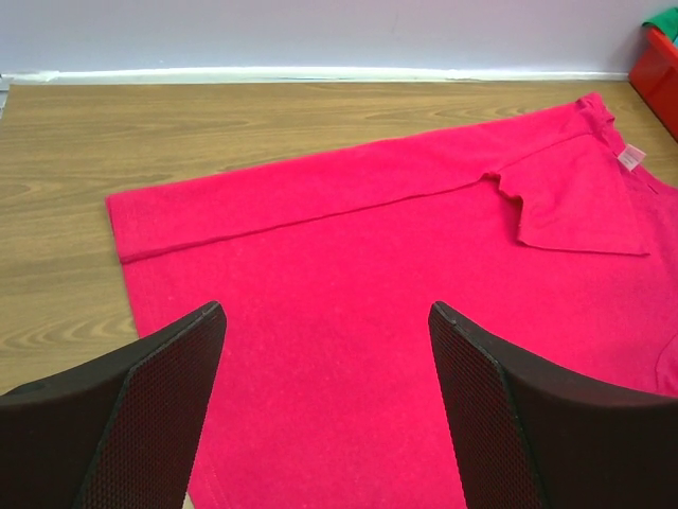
- side offset from the jaws to the magenta cloth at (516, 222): right: 21 cm
